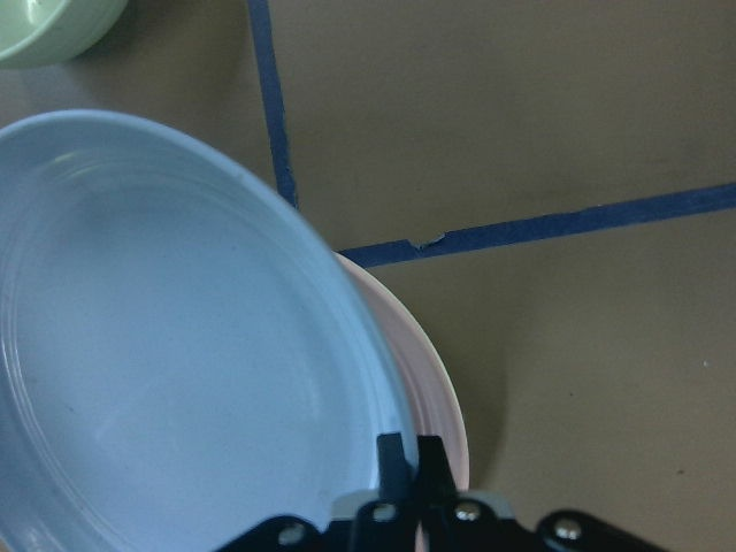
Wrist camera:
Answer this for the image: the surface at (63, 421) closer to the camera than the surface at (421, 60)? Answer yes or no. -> yes
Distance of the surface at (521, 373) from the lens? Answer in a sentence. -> It's 0.233 meters away.
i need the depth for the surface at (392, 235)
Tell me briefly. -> Approximately 0.243 meters.
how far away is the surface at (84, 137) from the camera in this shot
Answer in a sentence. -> The depth is 0.165 meters.
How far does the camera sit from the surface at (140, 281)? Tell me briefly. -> 0.187 meters or so.
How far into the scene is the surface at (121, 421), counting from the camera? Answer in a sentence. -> The camera is 0.198 meters from the surface at (121, 421).
